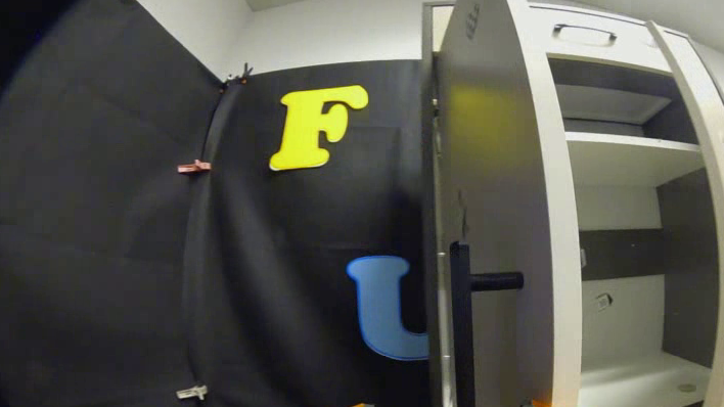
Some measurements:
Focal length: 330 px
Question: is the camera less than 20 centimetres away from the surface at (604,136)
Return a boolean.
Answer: false

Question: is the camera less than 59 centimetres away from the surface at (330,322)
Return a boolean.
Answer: false

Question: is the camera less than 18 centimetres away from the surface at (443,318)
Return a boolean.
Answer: false

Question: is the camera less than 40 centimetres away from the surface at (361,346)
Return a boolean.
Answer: false

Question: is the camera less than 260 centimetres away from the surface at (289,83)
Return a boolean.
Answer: true

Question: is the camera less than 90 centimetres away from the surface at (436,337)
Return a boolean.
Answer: true

